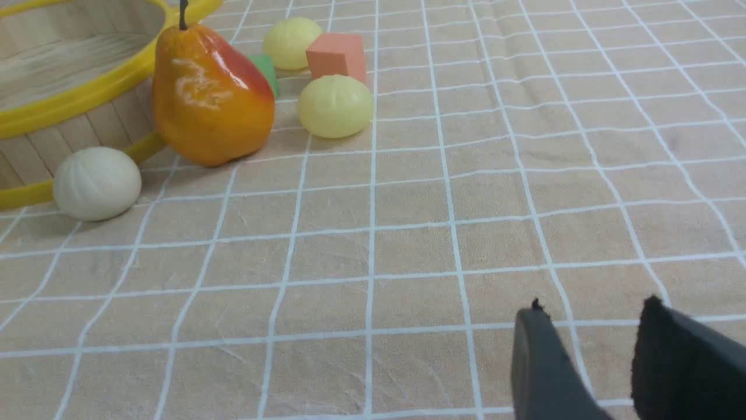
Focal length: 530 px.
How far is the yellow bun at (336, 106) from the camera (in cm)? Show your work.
True size ≈ 5.5 cm
Endpoints: (298, 106), (373, 106)
Size in pixels = 373 − 298 = 75 px
Depth = focal length × true size ÷ size in pixels = 530 × 5.5 ÷ 75 = 38.9 cm
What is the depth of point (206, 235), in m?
0.33
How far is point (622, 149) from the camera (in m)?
0.34
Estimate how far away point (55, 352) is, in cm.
27.7
